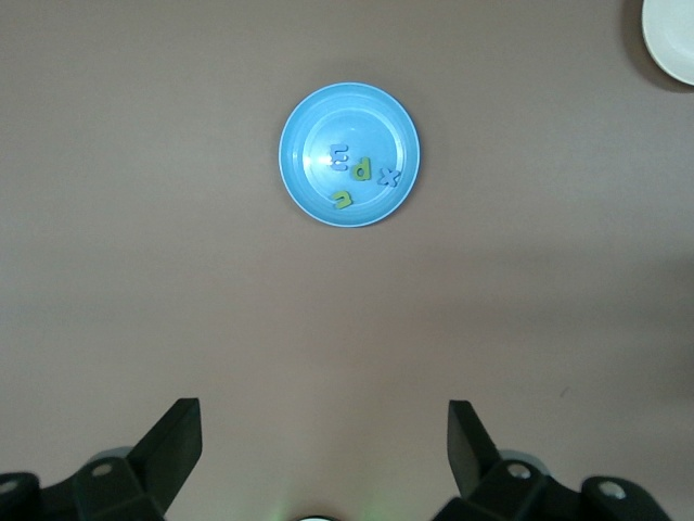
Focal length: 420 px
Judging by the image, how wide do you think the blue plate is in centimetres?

19.8

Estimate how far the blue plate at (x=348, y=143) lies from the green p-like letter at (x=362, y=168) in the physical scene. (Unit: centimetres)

4.1

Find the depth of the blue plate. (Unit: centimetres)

60.6

